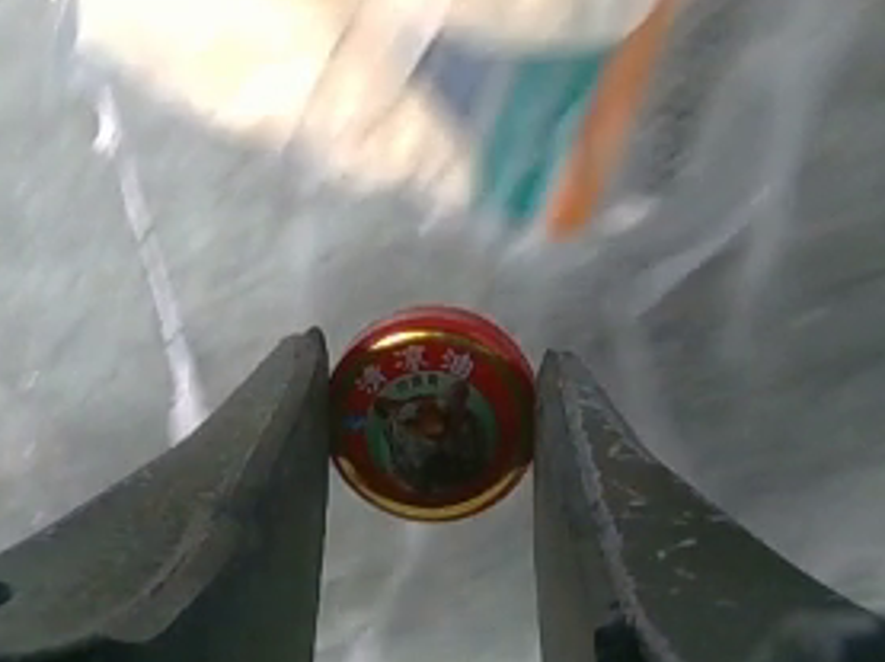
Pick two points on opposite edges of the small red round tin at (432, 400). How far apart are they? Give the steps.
Actual size ≈ 2.5 cm
Opposite edges: (432, 308), (432, 519)
Apparent size = 519 - 308 = 211 px
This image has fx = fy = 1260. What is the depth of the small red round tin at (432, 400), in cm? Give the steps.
Depth = focal length * actual size / apparent size = 1260 * 2.5 / 211 = 14.9 cm
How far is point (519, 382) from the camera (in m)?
0.145
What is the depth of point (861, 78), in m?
0.219
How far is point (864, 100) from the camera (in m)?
0.219
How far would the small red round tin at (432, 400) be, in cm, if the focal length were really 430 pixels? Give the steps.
Depth = focal length * actual size / apparent size = 430 * 2.5 / 211 = 5.1 cm
